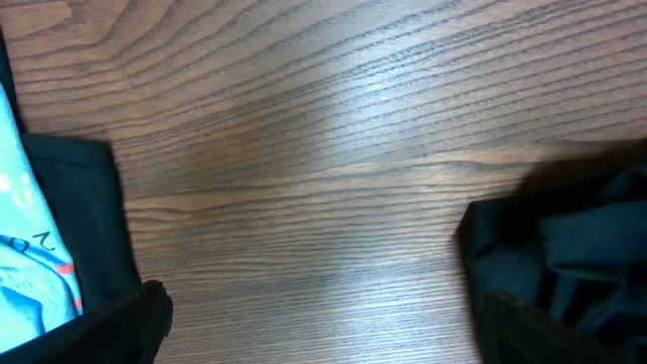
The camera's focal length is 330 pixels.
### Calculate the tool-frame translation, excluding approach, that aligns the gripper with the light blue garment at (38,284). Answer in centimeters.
18.4 centimeters to the left, 7.9 centimeters down

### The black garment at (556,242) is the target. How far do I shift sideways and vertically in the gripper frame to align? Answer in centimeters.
14.0 centimeters to the right, 4.6 centimeters down

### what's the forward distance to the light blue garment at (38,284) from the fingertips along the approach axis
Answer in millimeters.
Roughly 88 millimeters

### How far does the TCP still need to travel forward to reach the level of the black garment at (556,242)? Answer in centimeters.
Roughly 9.0 centimeters

